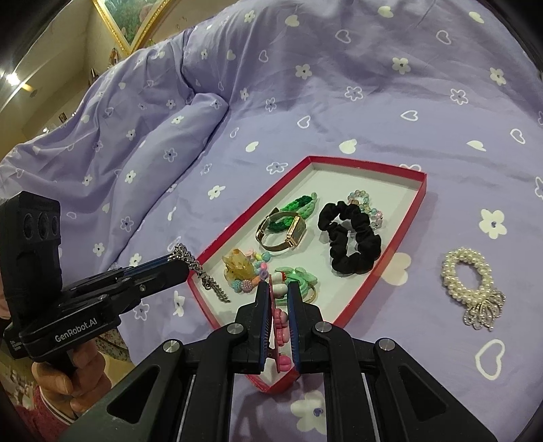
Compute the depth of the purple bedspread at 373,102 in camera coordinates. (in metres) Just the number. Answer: 0.342
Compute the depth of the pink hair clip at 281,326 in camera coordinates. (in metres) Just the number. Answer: 0.107
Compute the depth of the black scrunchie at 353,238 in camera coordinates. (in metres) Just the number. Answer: 0.225
